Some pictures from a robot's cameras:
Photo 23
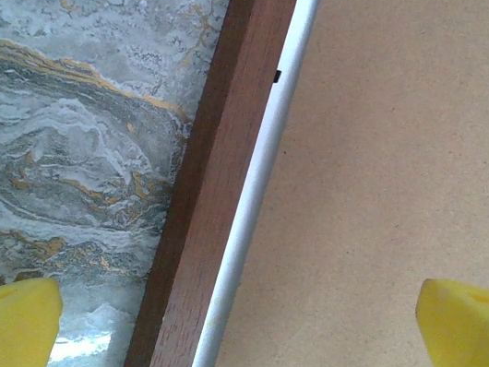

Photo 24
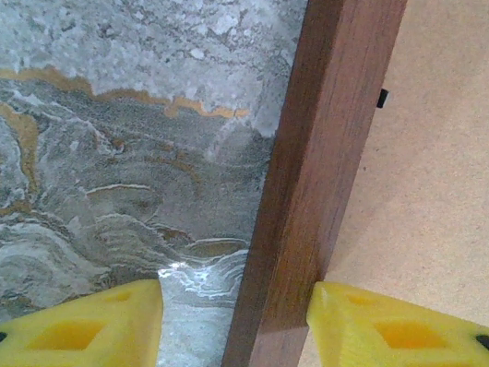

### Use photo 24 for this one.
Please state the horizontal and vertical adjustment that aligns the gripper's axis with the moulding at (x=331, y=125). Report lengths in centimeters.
right by 2.0 centimeters, then up by 4.6 centimeters

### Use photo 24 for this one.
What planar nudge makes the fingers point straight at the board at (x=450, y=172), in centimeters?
right by 6.5 centimeters, then up by 2.2 centimeters

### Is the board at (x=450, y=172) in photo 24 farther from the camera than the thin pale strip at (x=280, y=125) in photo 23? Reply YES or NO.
NO

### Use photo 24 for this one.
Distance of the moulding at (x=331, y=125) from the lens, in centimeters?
approximately 7.7 centimeters

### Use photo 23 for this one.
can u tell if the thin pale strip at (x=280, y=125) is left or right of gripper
right

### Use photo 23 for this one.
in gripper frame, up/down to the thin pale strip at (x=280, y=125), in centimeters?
up by 2.5 centimeters

